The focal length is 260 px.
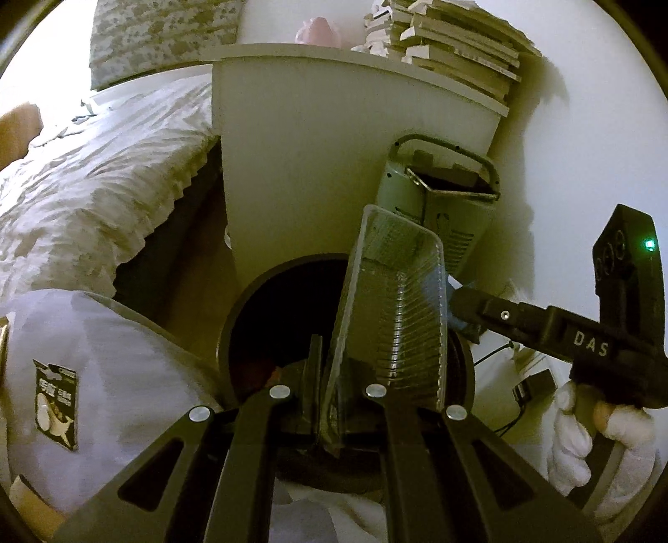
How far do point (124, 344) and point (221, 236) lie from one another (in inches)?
37.00

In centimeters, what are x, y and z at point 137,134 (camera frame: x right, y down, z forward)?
(-77.0, -58.7, 70.2)

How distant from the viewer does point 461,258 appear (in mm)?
417

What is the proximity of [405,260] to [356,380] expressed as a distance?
0.107m

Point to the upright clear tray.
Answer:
(392, 301)

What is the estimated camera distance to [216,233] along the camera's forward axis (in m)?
1.006

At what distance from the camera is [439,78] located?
0.326m

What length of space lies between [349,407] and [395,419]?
16 millimetres

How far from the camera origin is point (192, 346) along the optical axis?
67.2 centimetres

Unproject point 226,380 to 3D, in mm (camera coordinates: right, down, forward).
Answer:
(-89, 89, 201)

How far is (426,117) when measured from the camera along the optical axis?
39.4 centimetres

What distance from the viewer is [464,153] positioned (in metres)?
0.351

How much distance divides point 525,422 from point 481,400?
149 mm

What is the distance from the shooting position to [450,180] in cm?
39.6

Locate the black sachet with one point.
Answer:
[56,401]

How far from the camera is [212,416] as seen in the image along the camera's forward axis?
69mm

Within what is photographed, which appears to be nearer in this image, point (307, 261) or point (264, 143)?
point (307, 261)

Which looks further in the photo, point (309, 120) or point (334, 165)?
point (334, 165)
